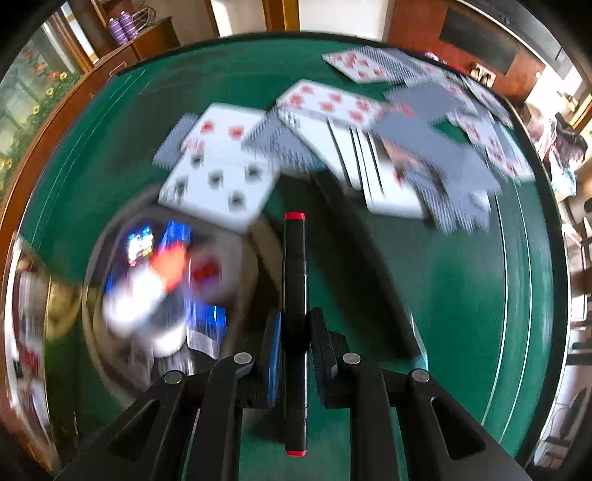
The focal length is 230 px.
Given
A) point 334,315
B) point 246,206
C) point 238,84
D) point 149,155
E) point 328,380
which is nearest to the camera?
point 328,380

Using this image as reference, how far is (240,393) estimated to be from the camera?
0.213 ft

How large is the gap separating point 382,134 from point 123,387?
294 mm

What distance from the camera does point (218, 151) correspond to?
0.536 feet

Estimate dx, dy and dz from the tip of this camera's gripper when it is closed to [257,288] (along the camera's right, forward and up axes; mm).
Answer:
(-22, 5, 16)

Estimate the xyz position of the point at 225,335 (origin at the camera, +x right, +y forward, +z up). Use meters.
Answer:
(-0.041, 0.128, -0.048)

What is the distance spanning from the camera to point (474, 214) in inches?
5.41

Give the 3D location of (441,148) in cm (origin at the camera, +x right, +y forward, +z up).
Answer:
(13.2, 15.3, 9.4)

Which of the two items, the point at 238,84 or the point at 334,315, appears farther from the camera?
the point at 238,84

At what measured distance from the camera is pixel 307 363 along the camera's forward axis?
10.5 centimetres

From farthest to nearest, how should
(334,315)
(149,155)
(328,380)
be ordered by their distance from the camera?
(149,155)
(334,315)
(328,380)

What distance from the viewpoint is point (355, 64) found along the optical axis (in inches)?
7.69

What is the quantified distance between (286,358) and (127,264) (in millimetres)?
139

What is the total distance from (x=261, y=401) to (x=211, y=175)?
15.3 cm

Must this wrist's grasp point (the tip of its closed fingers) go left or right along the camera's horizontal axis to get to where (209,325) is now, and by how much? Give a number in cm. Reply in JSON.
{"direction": "left", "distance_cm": 5.2}

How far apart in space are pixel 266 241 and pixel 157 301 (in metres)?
0.09

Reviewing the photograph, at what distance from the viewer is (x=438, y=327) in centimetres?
12.1

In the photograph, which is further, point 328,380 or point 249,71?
point 249,71

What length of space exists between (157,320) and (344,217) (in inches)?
5.56

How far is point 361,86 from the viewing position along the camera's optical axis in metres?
0.18

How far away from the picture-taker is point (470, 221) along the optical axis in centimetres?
13.7

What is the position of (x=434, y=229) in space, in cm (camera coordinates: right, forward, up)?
(10.2, 13.8, 1.8)

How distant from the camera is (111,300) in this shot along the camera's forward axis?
0.14m

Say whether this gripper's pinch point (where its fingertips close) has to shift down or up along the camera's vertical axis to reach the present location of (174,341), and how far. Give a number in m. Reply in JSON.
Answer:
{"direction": "down", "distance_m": 0.020}

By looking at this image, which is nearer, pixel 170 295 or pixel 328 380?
pixel 328 380

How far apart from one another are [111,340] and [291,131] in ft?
0.73

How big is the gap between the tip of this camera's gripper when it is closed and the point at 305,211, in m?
0.07
